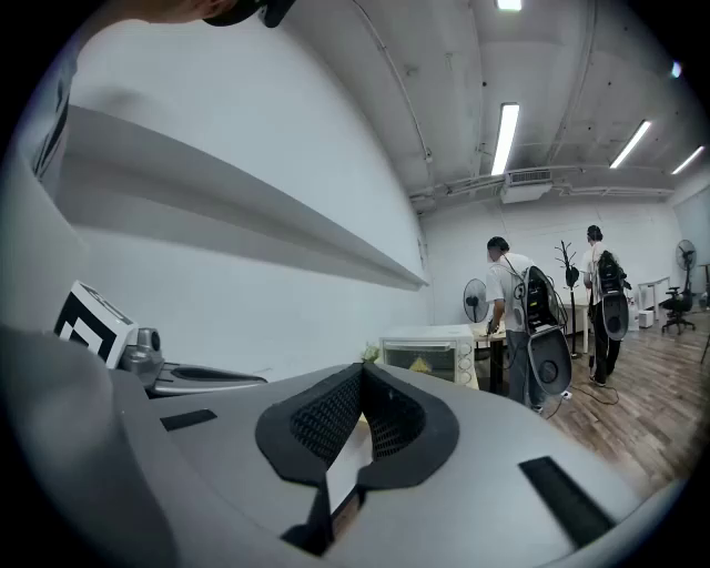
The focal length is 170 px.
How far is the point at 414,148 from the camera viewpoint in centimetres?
178.6

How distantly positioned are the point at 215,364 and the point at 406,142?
2.573m

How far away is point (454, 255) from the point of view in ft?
10.096

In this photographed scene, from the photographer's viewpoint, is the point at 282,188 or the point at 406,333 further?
the point at 406,333

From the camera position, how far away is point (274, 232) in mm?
540

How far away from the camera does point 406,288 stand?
2.062 meters

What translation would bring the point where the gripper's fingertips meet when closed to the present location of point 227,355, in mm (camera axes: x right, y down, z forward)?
(-341, 141, 248)

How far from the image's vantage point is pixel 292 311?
0.573m

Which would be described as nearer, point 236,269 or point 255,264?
point 236,269

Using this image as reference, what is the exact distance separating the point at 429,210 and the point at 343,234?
3.337 m

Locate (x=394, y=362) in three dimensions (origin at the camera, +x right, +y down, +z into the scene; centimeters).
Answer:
(16.9, 39.5, 77.3)

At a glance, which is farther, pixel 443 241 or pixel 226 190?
pixel 443 241

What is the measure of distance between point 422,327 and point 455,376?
32.3 centimetres

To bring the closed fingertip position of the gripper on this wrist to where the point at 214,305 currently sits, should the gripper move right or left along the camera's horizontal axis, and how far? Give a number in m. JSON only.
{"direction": "left", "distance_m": 0.364}

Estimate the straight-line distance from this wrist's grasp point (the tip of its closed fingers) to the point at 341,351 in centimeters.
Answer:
74.3

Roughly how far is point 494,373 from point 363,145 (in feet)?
8.408

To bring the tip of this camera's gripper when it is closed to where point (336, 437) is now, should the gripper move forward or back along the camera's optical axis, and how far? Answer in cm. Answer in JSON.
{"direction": "back", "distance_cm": 3.8}

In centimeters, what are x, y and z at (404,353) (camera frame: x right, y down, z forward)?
(21.1, 34.0, 75.2)

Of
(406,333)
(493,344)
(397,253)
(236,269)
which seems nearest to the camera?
(236,269)

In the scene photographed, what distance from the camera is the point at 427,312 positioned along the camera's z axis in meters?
3.002

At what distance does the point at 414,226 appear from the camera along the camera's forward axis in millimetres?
2597

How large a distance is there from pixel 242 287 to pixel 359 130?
1433mm

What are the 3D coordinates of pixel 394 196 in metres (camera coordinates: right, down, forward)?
(0.360, -0.894, 1.630)

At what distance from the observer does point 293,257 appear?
1.993 ft

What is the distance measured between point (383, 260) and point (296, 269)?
706mm

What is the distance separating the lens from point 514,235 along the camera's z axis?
2.446 m

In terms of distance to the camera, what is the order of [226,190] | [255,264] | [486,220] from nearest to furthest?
[226,190] < [255,264] < [486,220]
